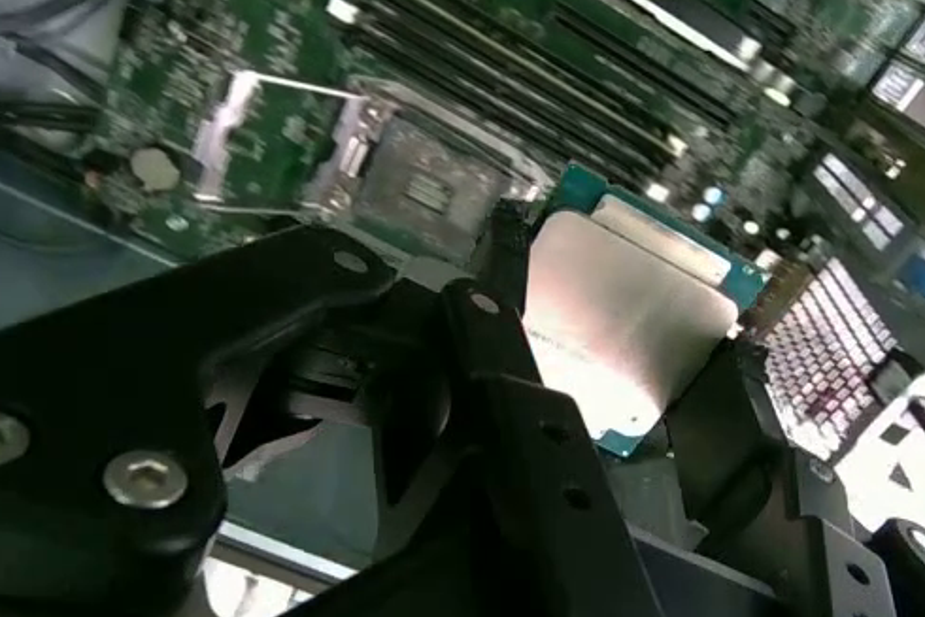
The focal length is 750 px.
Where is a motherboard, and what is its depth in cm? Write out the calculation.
Location: (374, 76)
Edges: (106, 88), (863, 88)
Apparent size = 863 - 106 = 757 px
Actual size ~ 32.9 cm
Depth = focal length * actual size / apparent size = 750 * 32.9 / 757 = 32.6 cm
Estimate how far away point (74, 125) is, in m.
0.342
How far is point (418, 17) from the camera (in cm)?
30.5
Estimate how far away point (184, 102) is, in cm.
32.7
